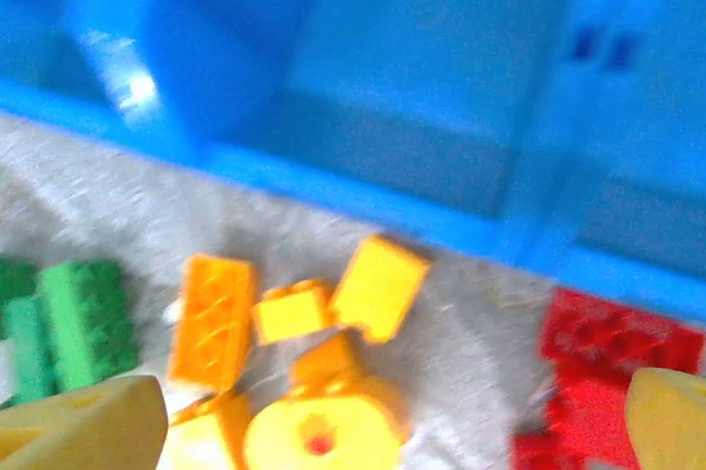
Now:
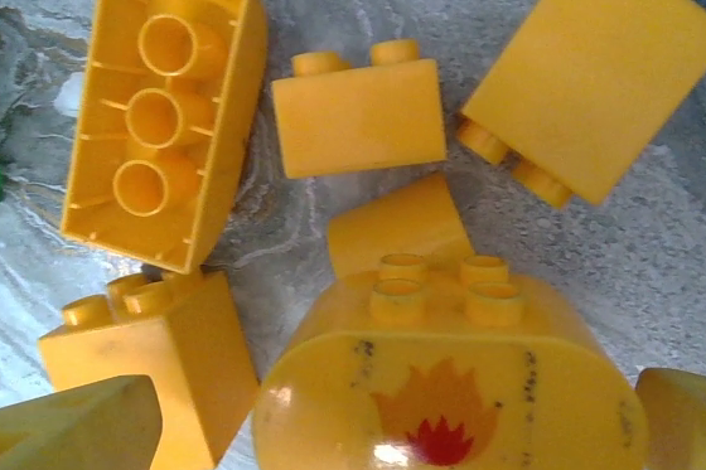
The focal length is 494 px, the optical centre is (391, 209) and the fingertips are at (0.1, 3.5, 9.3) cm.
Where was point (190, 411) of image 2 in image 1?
[229, 457]
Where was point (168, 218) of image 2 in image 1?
[216, 367]
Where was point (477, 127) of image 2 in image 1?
[341, 312]
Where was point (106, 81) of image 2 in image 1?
[189, 308]
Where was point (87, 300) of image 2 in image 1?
[182, 410]
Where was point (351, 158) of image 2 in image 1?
[288, 332]
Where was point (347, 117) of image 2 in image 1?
[285, 315]
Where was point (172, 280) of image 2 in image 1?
[220, 396]
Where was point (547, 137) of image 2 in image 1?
[366, 314]
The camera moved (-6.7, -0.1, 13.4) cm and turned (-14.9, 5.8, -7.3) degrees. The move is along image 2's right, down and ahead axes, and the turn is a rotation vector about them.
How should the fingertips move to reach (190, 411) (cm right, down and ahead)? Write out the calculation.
In image 1: (229, 457)
Lens distortion: small
With the camera's turn undone = (229, 457) rotated by (14.9, -5.8, 7.3) degrees = (167, 295)
Shift in y = 295 - 411 = -116 px
Pixels from centre = 295 - 209 = 86 px
Depth = (focal length * move down - pixels from centre * move ahead) / shift = (494 * (-0.1) - 86 * 13.4) / (-116) = (-49.4 - 1152.4) / (-116) = -1201.8 / (-116) = 10.4 cm
Right of the camera = (x - centre x) * depth / focal length = (190 - 391) * 10.4 / 494 = -4.2 cm
Down from the camera = (y - centre y) * depth / focal length = (411 - 209) * 10.4 / 494 = 4.3 cm
From the fingertips = (right, down, depth) - fingertips = (-4.2, 4.3, 10.4) - (0.1, 3.5, 9.3) = (-4.3, 0.8, 1.1) cm
Between the fingers? maybe
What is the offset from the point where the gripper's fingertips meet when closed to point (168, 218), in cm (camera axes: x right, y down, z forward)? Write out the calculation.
In image 1: (216, 367)
Lens distortion: small
With the camera's turn undone = (216, 367) rotated by (14.9, -5.8, 7.3) degrees = (155, 211)
Shift in x = 155 - 168 = -13 px
Pixels from centre = 155 - 391 = -236 px
Depth = (focal length * move right - pixels from centre * move ahead) / shift = (494 * (-6.7) - (-236) * 13.4) / (-13) = (-3309.8 - (-3162.4)) / (-13) = -147.4 / (-13) = 11.3 cm
Right of the camera = (x - centre x) * depth / focal length = (168 - 391) * 11.3 / 494 = -5.1 cm
Down from the camera = (y - centre y) * depth / focal length = (218 - 209) * 11.3 / 494 = 0.2 cm
From the fingertips = (right, down, depth) - fingertips = (-5.1, 0.2, 11.3) - (0.1, 3.5, 9.3) = (-5.2, -3.3, 2.0) cm
Between the fingers? no
